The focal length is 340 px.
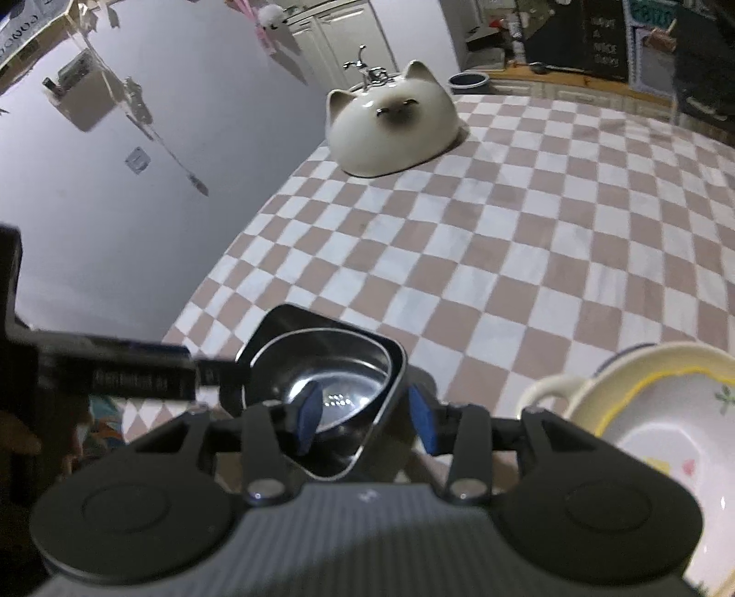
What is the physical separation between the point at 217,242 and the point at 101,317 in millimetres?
438

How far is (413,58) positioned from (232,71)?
1.382m

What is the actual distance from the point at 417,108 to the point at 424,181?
0.312 ft

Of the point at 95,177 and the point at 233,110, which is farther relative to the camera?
the point at 233,110

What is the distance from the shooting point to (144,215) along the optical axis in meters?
0.782

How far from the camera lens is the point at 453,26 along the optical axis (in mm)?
1404

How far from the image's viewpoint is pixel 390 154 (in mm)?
400

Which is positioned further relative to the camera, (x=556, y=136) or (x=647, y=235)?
(x=556, y=136)

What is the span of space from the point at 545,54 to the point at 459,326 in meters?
1.934

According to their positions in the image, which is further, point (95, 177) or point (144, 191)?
point (144, 191)

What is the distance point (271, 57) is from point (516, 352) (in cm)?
115.4

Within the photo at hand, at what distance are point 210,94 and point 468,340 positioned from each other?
1009 millimetres

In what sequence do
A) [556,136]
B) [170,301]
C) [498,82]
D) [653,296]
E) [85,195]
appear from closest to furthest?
1. [653,296]
2. [556,136]
3. [85,195]
4. [170,301]
5. [498,82]

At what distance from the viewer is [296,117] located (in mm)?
1043

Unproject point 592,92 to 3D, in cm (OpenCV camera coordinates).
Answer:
(116.0, -115.9, 122.4)

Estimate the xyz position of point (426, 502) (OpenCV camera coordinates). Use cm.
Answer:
(1.0, 3.3, 5.3)

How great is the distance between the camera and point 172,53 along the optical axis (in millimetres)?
626

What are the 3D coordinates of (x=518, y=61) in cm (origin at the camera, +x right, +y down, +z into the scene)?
(85.6, -145.6, 144.4)

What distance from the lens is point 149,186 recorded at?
0.760 meters

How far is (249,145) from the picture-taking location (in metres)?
0.956

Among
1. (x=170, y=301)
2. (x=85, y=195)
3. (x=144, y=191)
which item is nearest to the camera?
(x=85, y=195)

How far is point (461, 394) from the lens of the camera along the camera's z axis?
24.2 cm

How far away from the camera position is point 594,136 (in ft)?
1.080
